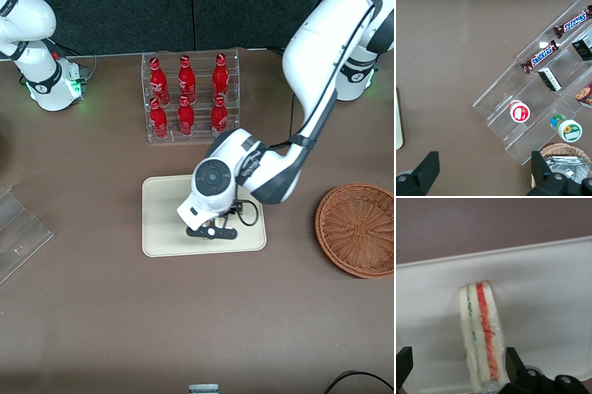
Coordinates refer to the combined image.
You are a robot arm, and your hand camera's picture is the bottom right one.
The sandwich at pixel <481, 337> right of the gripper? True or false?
True

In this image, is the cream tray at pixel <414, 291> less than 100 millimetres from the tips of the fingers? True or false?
False

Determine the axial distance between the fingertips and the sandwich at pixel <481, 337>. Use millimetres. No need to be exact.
40

